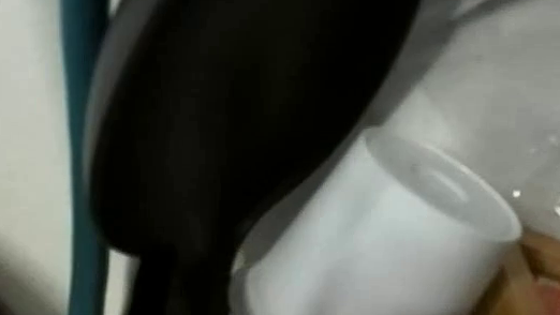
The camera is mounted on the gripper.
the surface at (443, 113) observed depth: 0.171 m
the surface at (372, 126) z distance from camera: 0.171 m
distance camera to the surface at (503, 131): 0.174 m
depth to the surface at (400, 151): 0.163 m
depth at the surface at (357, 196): 0.148 m
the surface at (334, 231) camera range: 0.150 m
